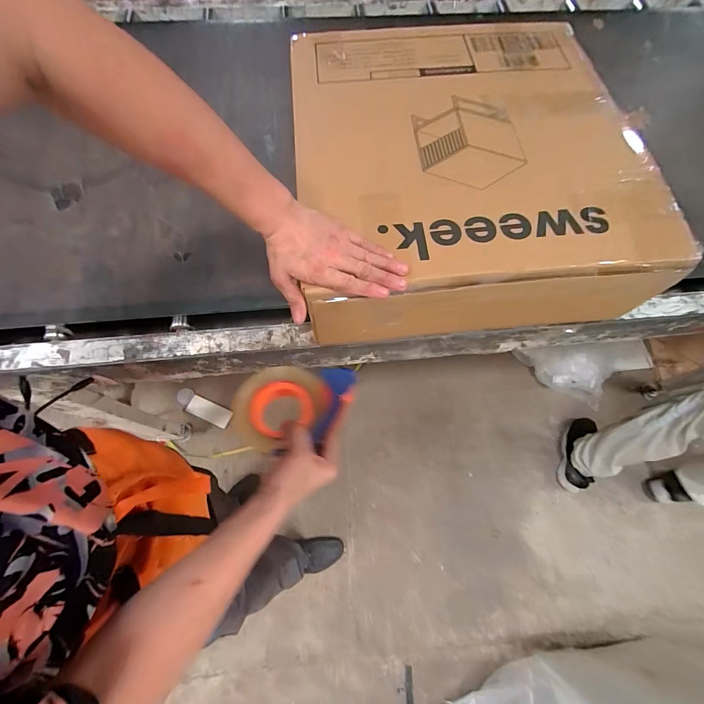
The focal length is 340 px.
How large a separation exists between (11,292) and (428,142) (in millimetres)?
702

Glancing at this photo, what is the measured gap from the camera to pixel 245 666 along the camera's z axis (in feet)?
3.357

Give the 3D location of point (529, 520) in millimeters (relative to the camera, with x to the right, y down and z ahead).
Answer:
(612, 582, 1156)

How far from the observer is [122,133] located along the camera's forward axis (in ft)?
0.862

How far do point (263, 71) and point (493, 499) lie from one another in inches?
56.09

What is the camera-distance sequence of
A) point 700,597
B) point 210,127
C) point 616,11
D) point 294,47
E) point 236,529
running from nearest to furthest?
1. point 210,127
2. point 236,529
3. point 294,47
4. point 616,11
5. point 700,597

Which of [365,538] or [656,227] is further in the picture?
[365,538]

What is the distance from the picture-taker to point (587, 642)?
3.386 ft

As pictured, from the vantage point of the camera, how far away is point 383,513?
3.857ft

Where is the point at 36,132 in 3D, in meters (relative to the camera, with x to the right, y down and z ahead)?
(-0.568, -0.394, 0.603)

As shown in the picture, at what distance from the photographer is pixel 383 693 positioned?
3.341 ft

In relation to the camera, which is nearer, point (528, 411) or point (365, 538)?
point (365, 538)

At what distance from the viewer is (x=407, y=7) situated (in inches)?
35.82

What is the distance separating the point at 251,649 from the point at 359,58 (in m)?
1.529

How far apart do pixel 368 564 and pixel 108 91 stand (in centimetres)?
129.3

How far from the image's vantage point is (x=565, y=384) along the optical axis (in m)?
1.295

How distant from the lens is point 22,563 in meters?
0.234

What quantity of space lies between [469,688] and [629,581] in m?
0.634

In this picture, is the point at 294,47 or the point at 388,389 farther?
the point at 388,389

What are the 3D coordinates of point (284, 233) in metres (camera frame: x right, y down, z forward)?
(-0.075, -0.131, 0.376)

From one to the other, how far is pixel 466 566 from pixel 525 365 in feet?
2.554

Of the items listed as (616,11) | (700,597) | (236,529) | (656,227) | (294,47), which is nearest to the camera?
(236,529)

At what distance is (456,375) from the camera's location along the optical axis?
1.332 meters
